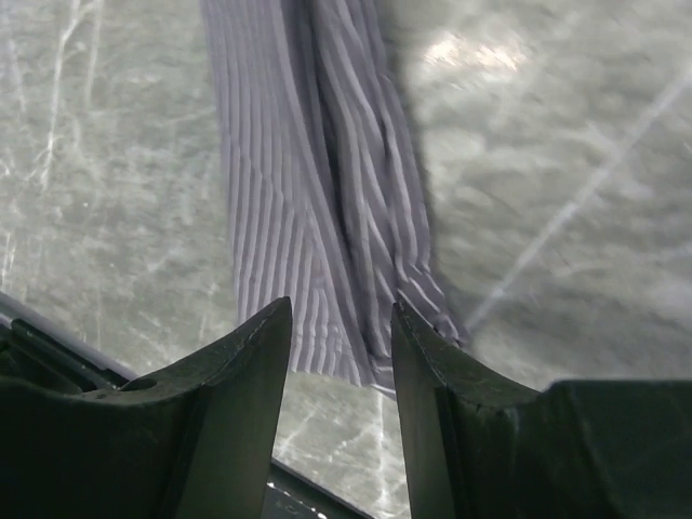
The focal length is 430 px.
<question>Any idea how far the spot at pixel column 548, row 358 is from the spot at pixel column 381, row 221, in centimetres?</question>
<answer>They're about 8.8 cm apart.</answer>
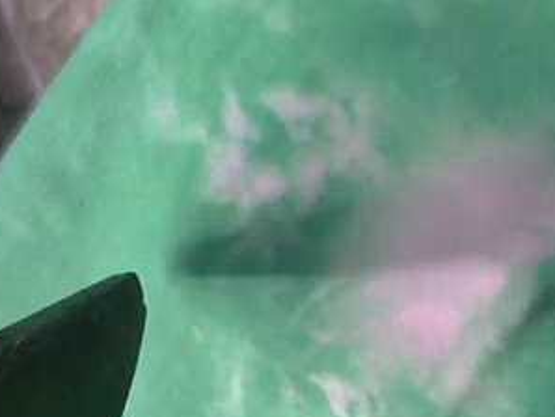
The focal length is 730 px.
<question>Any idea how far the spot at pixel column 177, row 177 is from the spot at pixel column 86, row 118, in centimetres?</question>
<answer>They're about 2.4 cm apart.</answer>
